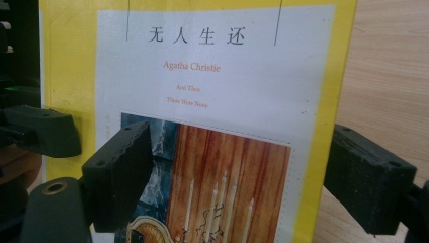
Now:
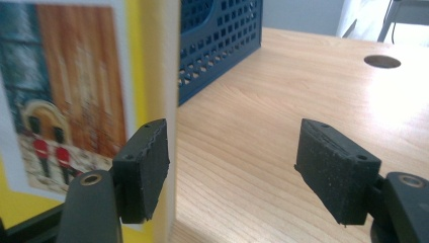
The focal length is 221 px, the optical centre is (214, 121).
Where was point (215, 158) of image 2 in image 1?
hidden
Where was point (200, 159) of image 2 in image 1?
hidden
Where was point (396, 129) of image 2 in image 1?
out of view
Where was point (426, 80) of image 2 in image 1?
out of view
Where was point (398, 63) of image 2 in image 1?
out of view
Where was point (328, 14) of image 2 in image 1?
out of view
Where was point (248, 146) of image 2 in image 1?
hidden
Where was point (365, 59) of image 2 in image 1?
out of view
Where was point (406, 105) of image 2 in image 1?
out of view
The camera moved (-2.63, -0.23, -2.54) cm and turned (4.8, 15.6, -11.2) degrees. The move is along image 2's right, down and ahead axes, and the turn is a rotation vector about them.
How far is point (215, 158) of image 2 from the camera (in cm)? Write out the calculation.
In image 1: hidden, so can't triangulate
Depth ≈ 23.0 cm
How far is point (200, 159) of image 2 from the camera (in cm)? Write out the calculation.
In image 1: hidden, so can't triangulate
Depth ≈ 23.1 cm
